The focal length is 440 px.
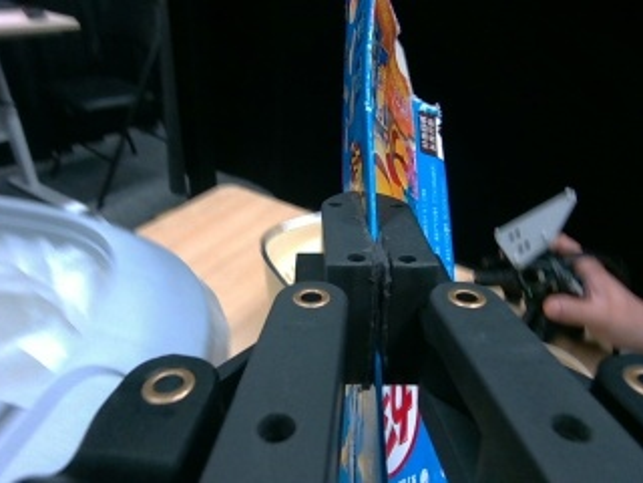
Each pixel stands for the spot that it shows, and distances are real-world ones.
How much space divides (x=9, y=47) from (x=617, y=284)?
229.7 centimetres

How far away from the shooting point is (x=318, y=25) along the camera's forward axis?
1208 millimetres

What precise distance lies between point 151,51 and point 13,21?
18.87 inches

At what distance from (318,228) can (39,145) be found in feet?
7.055

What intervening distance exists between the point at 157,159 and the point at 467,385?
95.12 inches

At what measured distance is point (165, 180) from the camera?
2.095 m

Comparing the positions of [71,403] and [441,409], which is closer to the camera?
[441,409]

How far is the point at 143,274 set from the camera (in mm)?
144

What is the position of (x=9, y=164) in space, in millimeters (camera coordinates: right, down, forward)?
(-1451, -360, 2030)

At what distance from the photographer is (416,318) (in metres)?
0.088

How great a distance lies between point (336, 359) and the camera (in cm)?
6.3

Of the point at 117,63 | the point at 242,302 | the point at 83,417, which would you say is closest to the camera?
the point at 83,417

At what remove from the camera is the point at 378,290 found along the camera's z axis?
0.088m

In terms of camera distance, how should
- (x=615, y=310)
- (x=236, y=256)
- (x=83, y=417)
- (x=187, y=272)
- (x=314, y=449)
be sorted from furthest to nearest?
1. (x=236, y=256)
2. (x=615, y=310)
3. (x=187, y=272)
4. (x=83, y=417)
5. (x=314, y=449)

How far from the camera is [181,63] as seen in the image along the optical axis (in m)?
1.375

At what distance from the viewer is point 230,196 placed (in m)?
0.718

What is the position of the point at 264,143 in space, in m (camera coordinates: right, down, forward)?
(-0.196, -0.335, 1.501)

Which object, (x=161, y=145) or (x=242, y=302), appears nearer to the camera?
(x=242, y=302)

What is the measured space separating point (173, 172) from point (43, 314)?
1.501m

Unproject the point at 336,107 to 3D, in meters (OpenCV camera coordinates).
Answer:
(0.045, -0.393, 1.276)

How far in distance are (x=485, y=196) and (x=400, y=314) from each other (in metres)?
1.121

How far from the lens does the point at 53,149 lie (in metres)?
2.104
